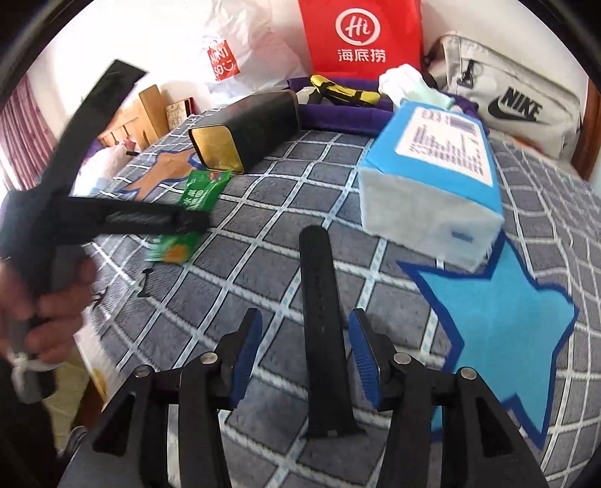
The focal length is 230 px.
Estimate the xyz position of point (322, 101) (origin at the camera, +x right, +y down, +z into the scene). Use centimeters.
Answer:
(2.6, -23.7, 29.8)

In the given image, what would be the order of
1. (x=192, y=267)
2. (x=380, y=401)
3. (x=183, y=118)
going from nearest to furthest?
(x=380, y=401)
(x=192, y=267)
(x=183, y=118)

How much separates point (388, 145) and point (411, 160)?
21mm

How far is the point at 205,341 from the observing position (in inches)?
5.02

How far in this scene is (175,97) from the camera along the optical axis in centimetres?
67.2

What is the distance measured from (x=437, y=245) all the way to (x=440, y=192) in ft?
0.132

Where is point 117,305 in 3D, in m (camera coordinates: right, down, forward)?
(-0.164, 0.043, 0.149)

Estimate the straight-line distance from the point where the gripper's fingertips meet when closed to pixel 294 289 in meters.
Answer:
0.020

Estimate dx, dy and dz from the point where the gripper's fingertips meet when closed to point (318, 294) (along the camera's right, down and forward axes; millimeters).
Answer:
(6, -14, 3)

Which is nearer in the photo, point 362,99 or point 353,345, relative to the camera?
point 353,345

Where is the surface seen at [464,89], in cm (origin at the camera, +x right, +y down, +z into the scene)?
(28.3, -29.5, 25.6)

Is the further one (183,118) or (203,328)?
(183,118)

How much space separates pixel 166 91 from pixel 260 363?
1.075 metres

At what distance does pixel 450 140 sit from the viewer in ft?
0.410

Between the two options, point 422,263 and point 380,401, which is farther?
point 422,263

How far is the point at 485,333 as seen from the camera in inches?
3.89

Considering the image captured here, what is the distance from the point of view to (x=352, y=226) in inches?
6.45

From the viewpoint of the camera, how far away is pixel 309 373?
107 millimetres

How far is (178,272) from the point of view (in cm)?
16.2

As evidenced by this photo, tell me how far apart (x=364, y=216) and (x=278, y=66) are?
17.10 inches

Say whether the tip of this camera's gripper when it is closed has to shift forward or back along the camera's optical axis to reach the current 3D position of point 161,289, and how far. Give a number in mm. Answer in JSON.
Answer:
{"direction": "forward", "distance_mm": 26}

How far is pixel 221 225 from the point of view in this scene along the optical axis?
186mm

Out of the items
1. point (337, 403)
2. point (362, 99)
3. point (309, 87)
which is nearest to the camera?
point (337, 403)

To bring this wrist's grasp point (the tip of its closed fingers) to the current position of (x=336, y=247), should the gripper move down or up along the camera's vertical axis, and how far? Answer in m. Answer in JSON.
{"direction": "up", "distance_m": 0.042}

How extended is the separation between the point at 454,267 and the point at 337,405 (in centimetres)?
11.2

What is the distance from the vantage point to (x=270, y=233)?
172 millimetres

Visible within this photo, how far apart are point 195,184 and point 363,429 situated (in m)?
0.252
